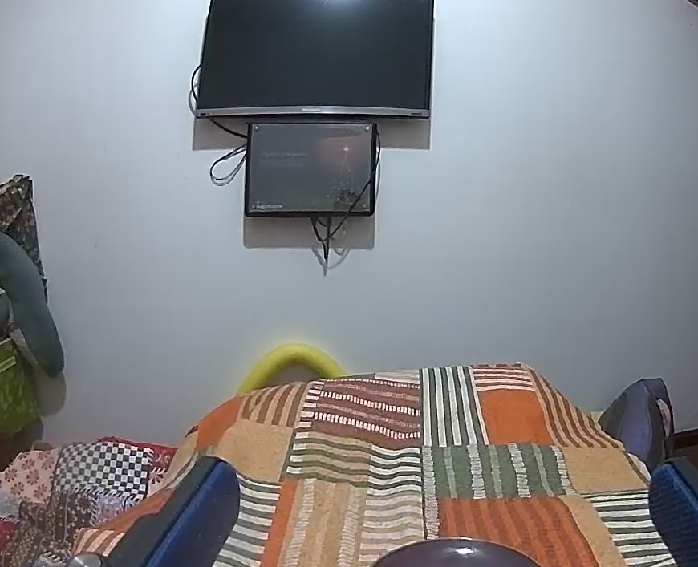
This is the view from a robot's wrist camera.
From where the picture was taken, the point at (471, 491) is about 0.6 m away.
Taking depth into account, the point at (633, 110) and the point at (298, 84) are 1.2 m apart.
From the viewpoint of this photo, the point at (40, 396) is 1.6 m away.
